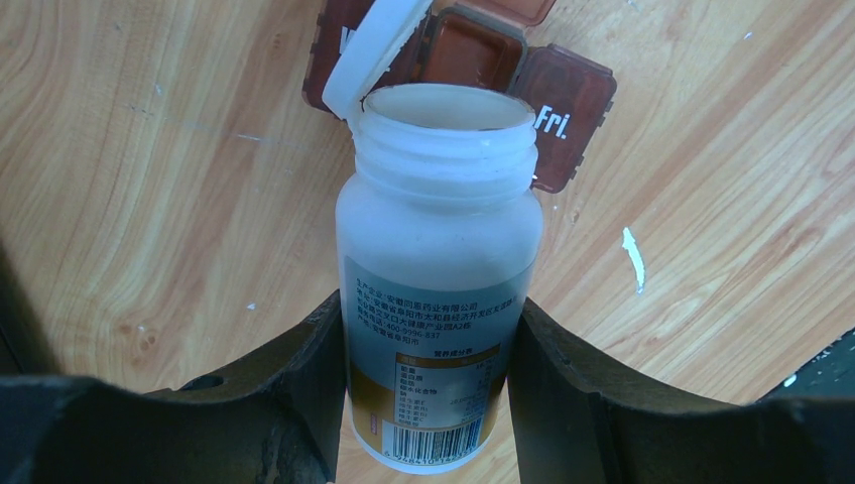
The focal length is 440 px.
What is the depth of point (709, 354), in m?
0.202
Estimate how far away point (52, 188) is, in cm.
15.9
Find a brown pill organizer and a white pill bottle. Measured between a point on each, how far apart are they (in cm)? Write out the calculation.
Brown pill organizer: pixel (467, 49), depth ≈ 12.1 cm
White pill bottle: pixel (438, 209), depth ≈ 8.4 cm
Offset across the image ≈ 4.9 cm
Depth offset = 12.1 - 8.4 = 3.7 cm
Total distance = sqrt(offset across the image^2 + depth offset^2) = sqrt(4.9^2 + 3.7^2) = 6.1 cm
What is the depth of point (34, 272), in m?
0.175
